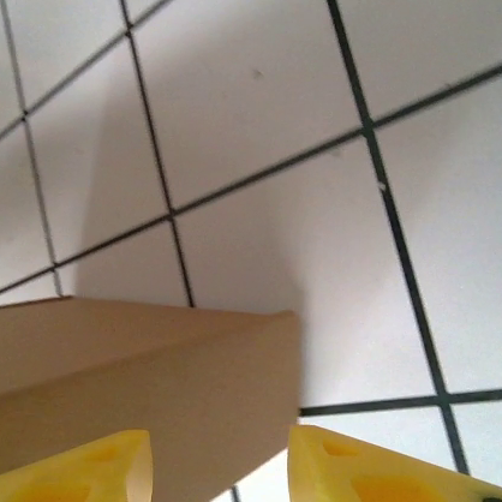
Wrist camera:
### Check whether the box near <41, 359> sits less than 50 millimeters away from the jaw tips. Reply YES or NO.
NO.

